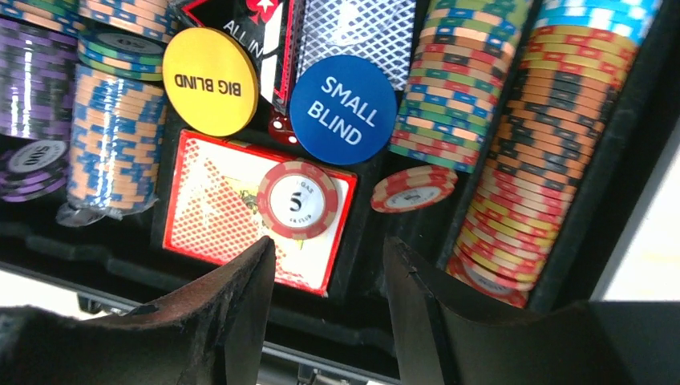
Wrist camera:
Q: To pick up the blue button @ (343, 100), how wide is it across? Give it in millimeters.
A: About 48mm
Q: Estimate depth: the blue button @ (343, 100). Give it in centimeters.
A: About 15.5cm
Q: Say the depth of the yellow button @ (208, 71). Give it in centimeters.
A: About 15.3cm
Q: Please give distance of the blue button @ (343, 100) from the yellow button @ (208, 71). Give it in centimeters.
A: About 6.1cm
